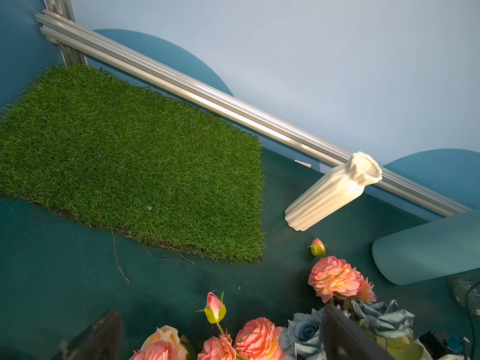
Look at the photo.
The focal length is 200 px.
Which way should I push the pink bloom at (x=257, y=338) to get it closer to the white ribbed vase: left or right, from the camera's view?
Right
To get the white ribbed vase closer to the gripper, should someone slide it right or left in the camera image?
Left
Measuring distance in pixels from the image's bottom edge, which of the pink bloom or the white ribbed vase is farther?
The white ribbed vase
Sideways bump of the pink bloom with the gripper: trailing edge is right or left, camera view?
Left
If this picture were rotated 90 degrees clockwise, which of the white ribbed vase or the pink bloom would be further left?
The pink bloom
